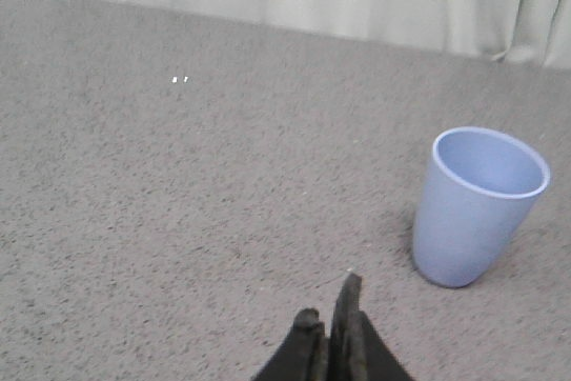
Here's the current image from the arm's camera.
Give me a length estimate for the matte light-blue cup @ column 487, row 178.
about 11.8 centimeters
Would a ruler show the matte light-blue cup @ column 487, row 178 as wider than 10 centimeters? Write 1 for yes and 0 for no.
0
